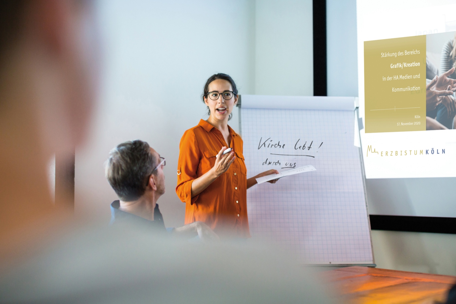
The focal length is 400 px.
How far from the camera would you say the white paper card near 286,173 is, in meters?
approximately 2.135 meters
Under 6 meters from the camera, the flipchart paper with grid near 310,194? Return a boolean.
true
